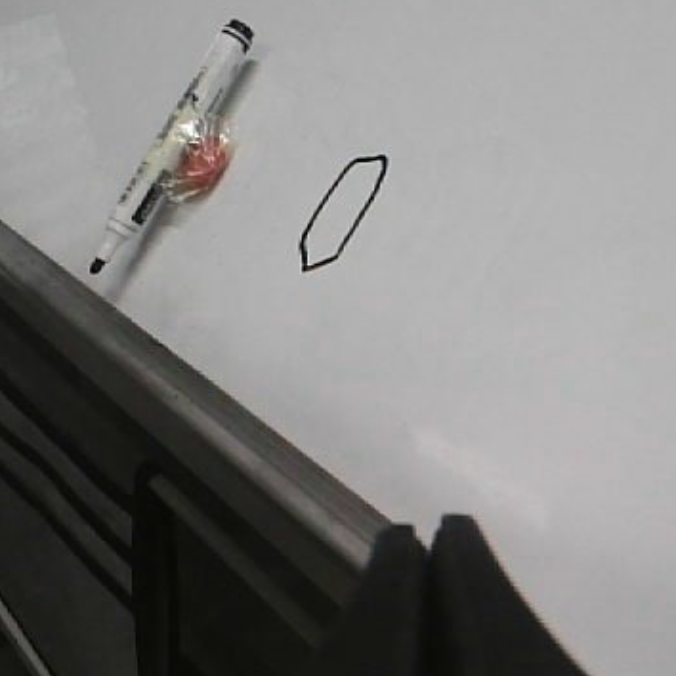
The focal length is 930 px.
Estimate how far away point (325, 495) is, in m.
0.337
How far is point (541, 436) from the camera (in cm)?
30.2
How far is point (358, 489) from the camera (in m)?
0.334
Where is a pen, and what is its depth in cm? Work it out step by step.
Pixel: (228, 50)
Endpoints: (97, 272), (245, 25)
Size in pixels = √((245 − 97)² + (272 − 25)²) = 288 px
Physical size ≈ 13.7 cm
Distance from the camera = focal length × physical size ÷ size in pixels = 930 × 13.7 ÷ 288 = 44.2 cm
